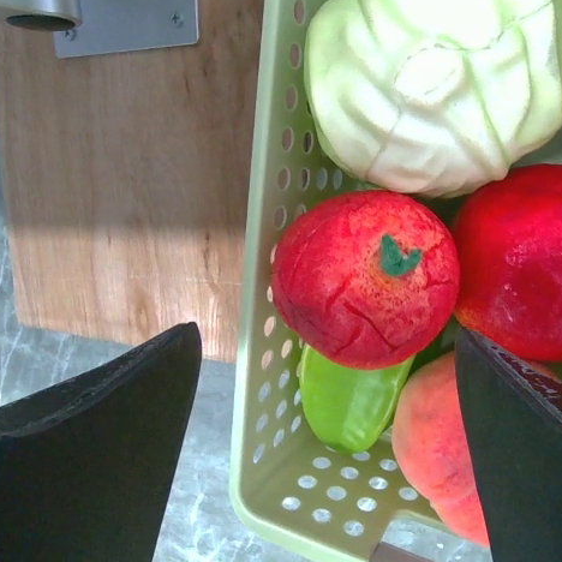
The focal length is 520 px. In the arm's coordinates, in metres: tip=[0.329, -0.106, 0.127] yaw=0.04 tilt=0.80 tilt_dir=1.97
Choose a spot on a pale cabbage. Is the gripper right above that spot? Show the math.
Pale cabbage: pixel (441, 76)
Where the gripper would land: (340, 329)
Offset right in the image ≈ 0.029 m
Offset up in the image ≈ 0.072 m
Image right, in the arm's axes = (cos(yaw), sin(yaw)) = (cos(0.04), sin(0.04)) = (0.999, 0.040)
Image up, in the arm's axes = (-sin(yaw), cos(yaw)) = (-0.040, 0.999)
Move = offset right × image right + offset up × image up = 0.029 × (0.999, 0.040) + 0.072 × (-0.040, 0.999) = (0.026, 0.073) m
New position = tip + move = (0.329, -0.106) + (0.026, 0.073) = (0.355, -0.033) m
Distance to move = √(0.026² + 0.073²) = 0.077 m
Lined up (within 0.02 m)? 0.077 ≥ 0.02, so no
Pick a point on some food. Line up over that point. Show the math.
Food: pixel (365, 277)
Where the gripper would land: (340, 329)
Offset right in the image ≈ 0.008 m
Offset up in the image ≈ 0.016 m
Image right, in the arm's axes = (cos(yaw), sin(yaw)) = (cos(0.04), sin(0.04)) = (0.999, 0.040)
Image up, in the arm's axes = (-sin(yaw), cos(yaw)) = (-0.040, 0.999)
Move = offset right × image right + offset up × image up = 0.008 × (0.999, 0.040) + 0.016 × (-0.040, 0.999) = (0.007, 0.016) m
New position = tip + move = (0.329, -0.106) + (0.007, 0.016) = (0.336, -0.090) m
Distance to move = √(0.007² + 0.016²) = 0.017 m
Lined up before moving (within 0.02 m)? 0.017 < 0.02, so yes
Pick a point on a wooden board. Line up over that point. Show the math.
Wooden board: pixel (117, 190)
Where the gripper would land: (340, 329)
Offset right in the image ≈ -0.177 m
Offset up in the image ≈ 0.042 m
Image right, in the arm's axes = (cos(yaw), sin(yaw)) = (cos(0.04), sin(0.04)) = (0.999, 0.040)
Image up, in the arm's axes = (-sin(yaw), cos(yaw)) = (-0.040, 0.999)
Move = offset right × image right + offset up × image up = -0.177 × (0.999, 0.040) + 0.042 × (-0.040, 0.999) = (-0.179, 0.035) m
New position = tip + move = (0.329, -0.106) + (-0.179, 0.035) = (0.150, -0.071) m
Distance to move = √((-0.179)² + 0.035²) = 0.182 m
Lined up before moving (within 0.02 m)? 0.182 ≥ 0.02, so no
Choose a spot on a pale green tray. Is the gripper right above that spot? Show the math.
Pale green tray: pixel (255, 346)
Where the gripper would land: (340, 329)
Offset right in the image ≈ -0.046 m
Offset up in the image ≈ -0.019 m
Image right, in the arm's axes = (cos(yaw), sin(yaw)) = (cos(0.04), sin(0.04)) = (0.999, 0.040)
Image up, in the arm's axes = (-sin(yaw), cos(yaw)) = (-0.040, 0.999)
Move = offset right × image right + offset up × image up = -0.046 × (0.999, 0.040) + (-0.019) × (-0.040, 0.999) = (-0.045, -0.021) m
New position = tip + move = (0.329, -0.106) + (-0.045, -0.021) = (0.284, -0.127) m
Distance to move = √((-0.045)² + (-0.021)²) = 0.050 m
Lined up (within 0.02 m)? 0.050 ≥ 0.02, so no
